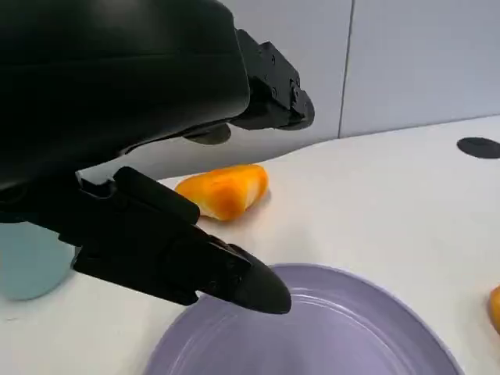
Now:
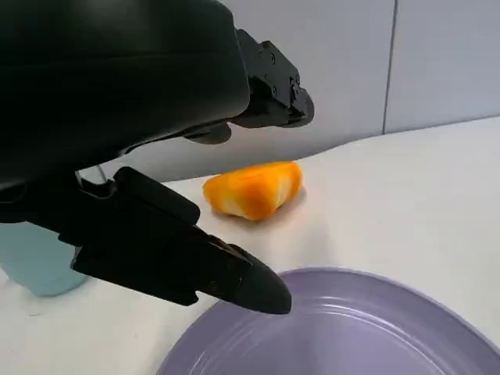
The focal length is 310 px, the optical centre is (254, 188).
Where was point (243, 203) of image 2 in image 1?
[214, 204]
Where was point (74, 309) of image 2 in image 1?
[52, 312]
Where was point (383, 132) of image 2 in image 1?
[338, 136]
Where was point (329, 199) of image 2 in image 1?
[292, 199]
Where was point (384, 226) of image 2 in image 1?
[341, 223]
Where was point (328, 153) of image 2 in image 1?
[290, 155]
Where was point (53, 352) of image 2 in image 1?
[35, 354]
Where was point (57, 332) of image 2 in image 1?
[37, 335]
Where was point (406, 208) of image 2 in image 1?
[359, 206]
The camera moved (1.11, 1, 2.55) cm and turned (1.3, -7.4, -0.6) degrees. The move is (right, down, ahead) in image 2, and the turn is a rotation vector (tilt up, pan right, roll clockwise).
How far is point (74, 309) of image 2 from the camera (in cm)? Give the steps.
Match in image 1: (52, 312)
Lens distortion: small
Without the rotation = (52, 312) rotated by (-1.3, 7.4, 0.6) degrees = (102, 309)
Parallax in x = 102 - 74 = 28 px
Pixels from centre = 102 - 254 = -152 px
Depth = (focal length × move right - pixels from centre × move ahead) / parallax = (310 × 1.11 - (-152) × 2.55) / 28 = (344.1 - (-387.6)) / 28 = 731.7 / 28 = 26.1 cm
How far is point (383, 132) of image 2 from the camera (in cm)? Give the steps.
Match in image 1: (338, 136)
Lens distortion: small
Without the rotation = (338, 136) rotated by (-1.3, 7.4, 0.6) degrees = (383, 142)
Parallax in y = 142 - 132 = 10 px
Pixels from centre = 142 - 188 = -46 px
Depth = (focal length × move down - pixels from centre × move ahead) / parallax = (310 × 1 - (-46) × 2.55) / 10 = (310 - (-117.3)) / 10 = 427.3 / 10 = 42.7 cm
